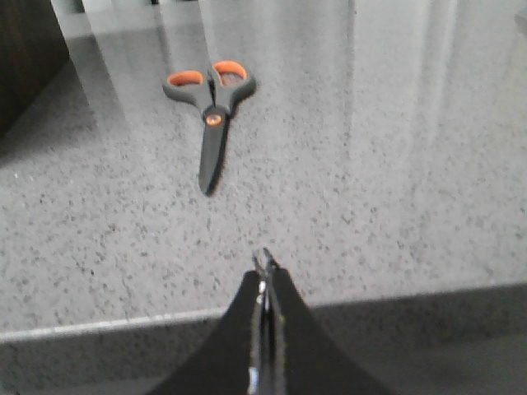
wrist image vertical delta from the tool axis to the scissors @ (215, 90)	1 inch up.
the scissors @ (215, 90) depth value	13 inches.
the scissors @ (215, 90) L/R of the fingertips	Left.
